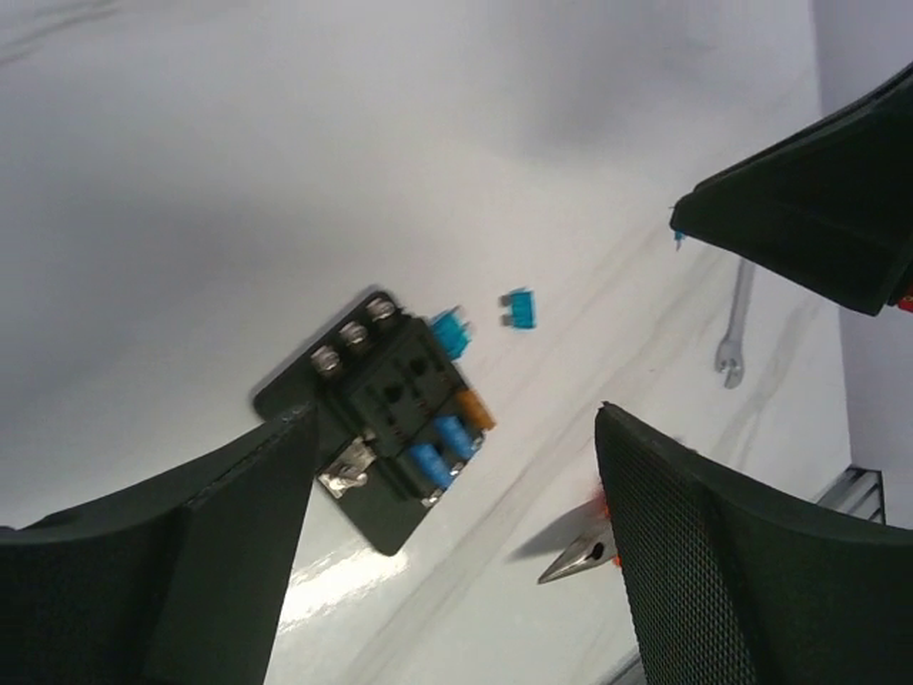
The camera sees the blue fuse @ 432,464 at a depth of 20.0cm.
